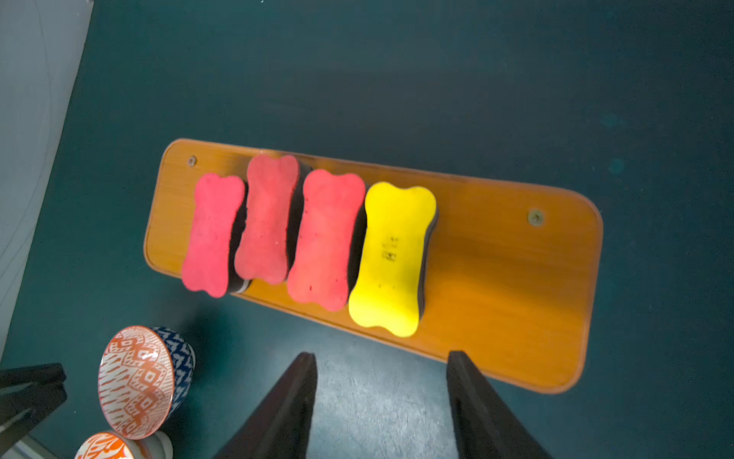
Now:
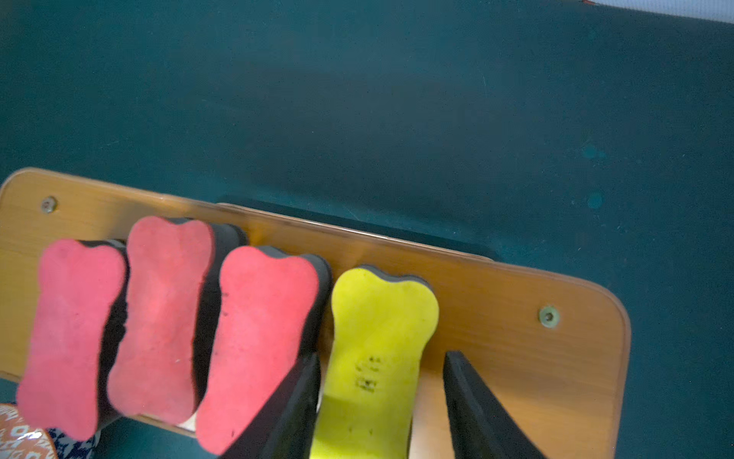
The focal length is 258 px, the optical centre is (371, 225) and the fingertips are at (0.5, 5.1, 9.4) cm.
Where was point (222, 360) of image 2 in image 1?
[304, 241]
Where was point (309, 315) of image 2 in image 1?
[359, 211]
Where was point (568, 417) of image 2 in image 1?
[551, 292]
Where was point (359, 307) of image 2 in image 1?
[383, 205]
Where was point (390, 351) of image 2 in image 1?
[404, 232]
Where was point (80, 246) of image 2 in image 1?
[218, 177]
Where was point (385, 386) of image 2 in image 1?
[402, 256]
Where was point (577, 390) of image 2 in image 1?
[559, 272]
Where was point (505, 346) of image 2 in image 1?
[501, 241]
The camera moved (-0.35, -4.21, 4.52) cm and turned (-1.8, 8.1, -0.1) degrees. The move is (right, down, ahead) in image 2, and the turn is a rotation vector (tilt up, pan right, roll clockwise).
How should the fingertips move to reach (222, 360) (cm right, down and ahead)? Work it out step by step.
In image 1: (304, 241)
Lens distortion: small
Corrected for the turn = (304, 241) rotated by (1.8, -8.1, 0.1) degrees = (263, 233)
Shift in y = 233 - 360 = -127 px
Pixels from centre = 233 - 225 = 8 px
Depth = (focal length * move down - pixels from centre * move ahead) / shift = (258 * (-4.21) - 8 * 4.52) / (-127) = (-1086.18 - 36.16) / (-127) = -1122.34 / (-127) = 8.8 cm
Right of the camera ≈ -5.1 cm
Down from the camera ≈ 4.4 cm
From the fingertips = (right, down, depth) - fingertips = (-5.1, 4.4, 8.8) - (0.5, 5.1, 9.4) = (-5.6, -0.7, -0.6) cm
Would closing now pinch that exact spot? no
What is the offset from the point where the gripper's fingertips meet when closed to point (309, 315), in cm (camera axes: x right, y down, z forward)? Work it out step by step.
In image 1: (359, 211)
Lens distortion: small
Corrected for the turn = (359, 211) rotated by (1.8, -8.1, 0.1) degrees = (322, 202)
Shift in y = 202 - 315 = -113 px
Pixels from centre = 202 - 225 = -23 px
Depth = (focal length * move down - pixels from centre * move ahead) / shift = (258 * (-4.21) - (-23) * 4.52) / (-113) = (-1086.18 - (-103.96)) / (-113) = -982.22 / (-113) = 8.7 cm
Right of the camera = (x - centre x) * depth / focal length = (309 - 371) * 8.7 / 258 = -2.1 cm
Down from the camera = (y - centre y) * depth / focal length = (315 - 225) * 8.7 / 258 = 3.0 cm
From the fingertips = (right, down, depth) - fingertips = (-2.1, 3.0, 8.7) - (0.5, 5.1, 9.4) = (-2.6, -2.1, -0.7) cm
Would closing now pinch that exact spot? no
